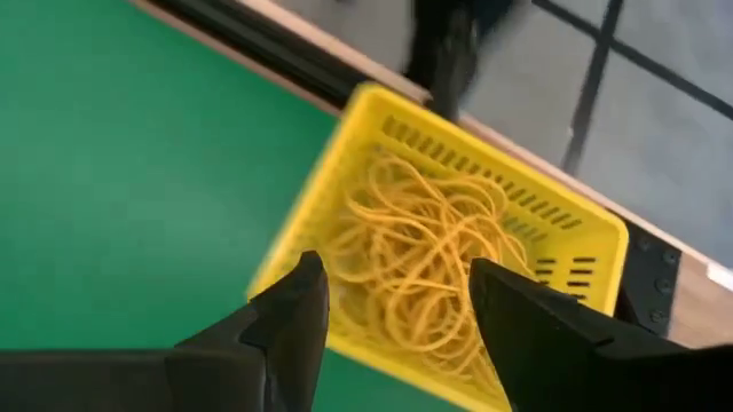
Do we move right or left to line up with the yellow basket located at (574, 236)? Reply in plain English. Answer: Right, no doubt.
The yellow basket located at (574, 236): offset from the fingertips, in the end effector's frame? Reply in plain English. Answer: Shift 4.0 inches right, 1.2 inches down and 3.5 inches forward.
